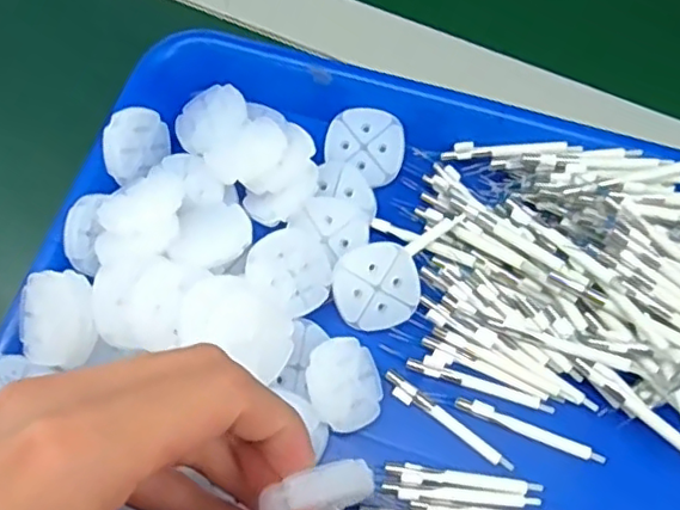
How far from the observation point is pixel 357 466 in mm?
209

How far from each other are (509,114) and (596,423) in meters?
0.133

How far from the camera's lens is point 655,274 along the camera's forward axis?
0.906 ft

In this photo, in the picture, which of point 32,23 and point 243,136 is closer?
point 243,136

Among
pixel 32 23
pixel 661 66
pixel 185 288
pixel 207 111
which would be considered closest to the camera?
pixel 185 288

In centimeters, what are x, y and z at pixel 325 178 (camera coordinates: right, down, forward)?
(-0.6, -3.4, 30.6)

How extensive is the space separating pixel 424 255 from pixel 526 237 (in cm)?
4.2

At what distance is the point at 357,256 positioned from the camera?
0.286 metres

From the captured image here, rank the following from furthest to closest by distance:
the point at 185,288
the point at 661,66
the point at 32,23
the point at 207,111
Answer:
the point at 661,66 → the point at 32,23 → the point at 207,111 → the point at 185,288

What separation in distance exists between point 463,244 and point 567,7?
63.3 centimetres

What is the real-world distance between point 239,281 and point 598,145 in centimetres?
16.1

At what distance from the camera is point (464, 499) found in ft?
0.883

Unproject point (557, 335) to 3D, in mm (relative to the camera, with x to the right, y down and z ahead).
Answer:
(87, 32, 285)

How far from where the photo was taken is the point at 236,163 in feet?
0.965

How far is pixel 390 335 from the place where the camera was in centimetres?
29.0

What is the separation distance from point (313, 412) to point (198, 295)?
61mm

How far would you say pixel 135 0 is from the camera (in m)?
0.434

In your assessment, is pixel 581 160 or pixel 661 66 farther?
pixel 661 66

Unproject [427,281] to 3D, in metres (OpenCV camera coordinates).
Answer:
(0.037, 0.011, 0.300)

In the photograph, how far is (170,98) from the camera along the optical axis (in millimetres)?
322

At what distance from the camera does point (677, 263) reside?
281 millimetres

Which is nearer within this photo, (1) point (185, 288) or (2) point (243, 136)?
(1) point (185, 288)

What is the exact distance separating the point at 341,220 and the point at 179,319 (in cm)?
8.5
